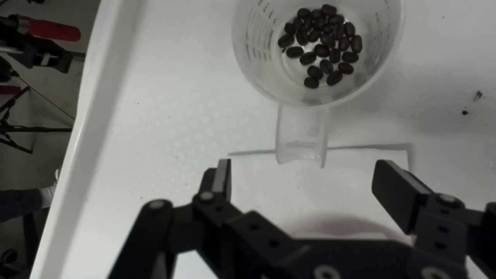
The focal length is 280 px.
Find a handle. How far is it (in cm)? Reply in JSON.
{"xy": [302, 121], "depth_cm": 23.7}
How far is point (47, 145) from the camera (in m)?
1.35
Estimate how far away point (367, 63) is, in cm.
20.7
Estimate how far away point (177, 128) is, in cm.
27.1
